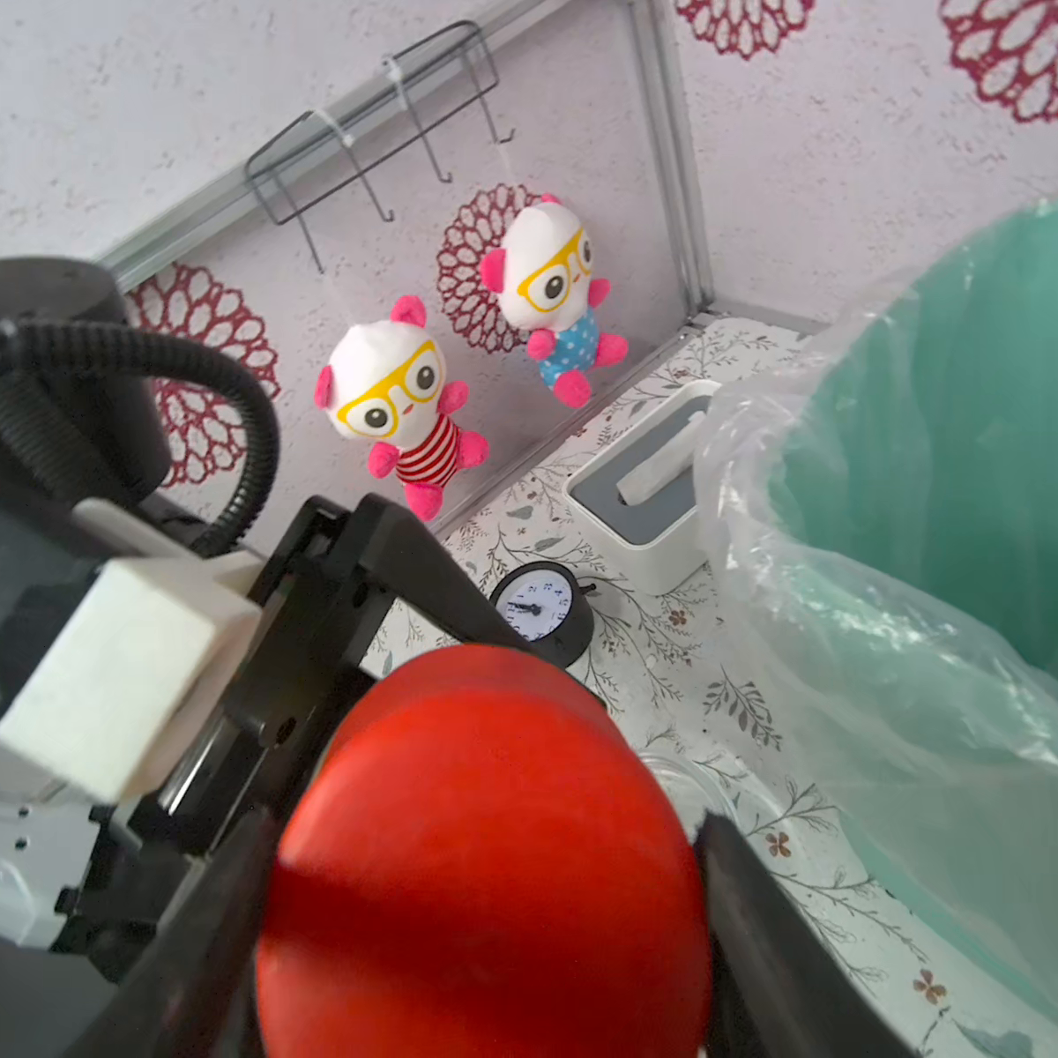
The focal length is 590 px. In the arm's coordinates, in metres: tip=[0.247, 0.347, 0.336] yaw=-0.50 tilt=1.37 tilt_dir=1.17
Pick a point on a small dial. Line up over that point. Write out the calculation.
Small dial: pixel (540, 606)
Where the gripper would land: (491, 855)
Error right in the picture ~ -0.075 m (measured in the arm's xy plane; from this camera angle, the point appears right of the landing spot)
Error up in the picture ~ 0.306 m
Picture right, in the arm's axes = (cos(yaw), sin(yaw)) = (cos(-0.50), sin(-0.50)) = (0.878, -0.479)
Picture up, in the arm's axes = (-sin(yaw), cos(yaw)) = (0.479, 0.878)
Move = error right * picture right + error up * picture up = -0.075 * (0.878, -0.479) + 0.306 * (0.479, 0.878) = (0.081, 0.305) m
Goal = tip + move = (0.247, 0.347) + (0.081, 0.305) = (0.328, 0.652) m
Distance to move = sqrt(0.081**2 + 0.305**2) = 0.316 m
Already lined up (within 0.02 m)? 0.316 >= 0.02, so no
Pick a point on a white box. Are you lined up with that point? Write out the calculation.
White box: pixel (646, 477)
Where the gripper would land: (491, 855)
Error right in the picture ~ 0.039 m
Error up in the picture ~ 0.365 m
Picture right, in the arm's axes = (cos(yaw), sin(yaw)) = (cos(-0.50), sin(-0.50)) = (0.878, -0.479)
Picture up, in the arm's axes = (-sin(yaw), cos(yaw)) = (0.479, 0.878)
Move = error right * picture right + error up * picture up = 0.039 * (0.878, -0.479) + 0.365 * (0.479, 0.878) = (0.209, 0.302) m
Goal = tip + move = (0.247, 0.347) + (0.209, 0.302) = (0.456, 0.649) m
Distance to move = sqrt(0.209**2 + 0.302**2) = 0.367 m
Lined up (within 0.02 m)? 0.367 >= 0.02, so no
